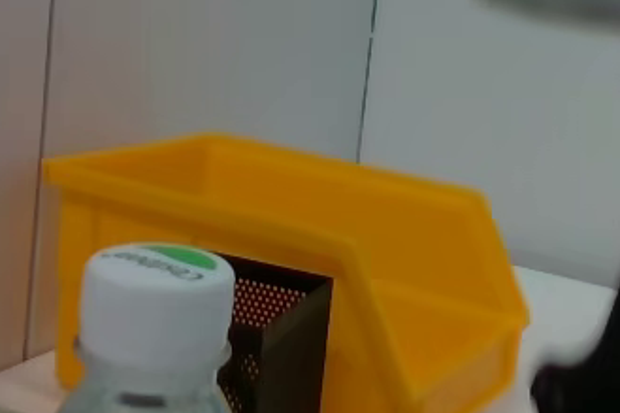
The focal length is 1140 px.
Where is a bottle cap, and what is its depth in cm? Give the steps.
Position in the image: (155, 298)
Opposite edges: (81, 300), (231, 314)
Apparent size = √((231 − 81)² + (314 − 300)²) = 151 px
Physical size ≈ 3.1 cm
Depth = focal length × physical size ÷ apparent size = 1140 × 3.1 ÷ 151 = 23.4 cm
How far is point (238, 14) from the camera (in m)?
0.778
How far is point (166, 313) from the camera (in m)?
0.230
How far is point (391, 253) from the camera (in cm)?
63.0
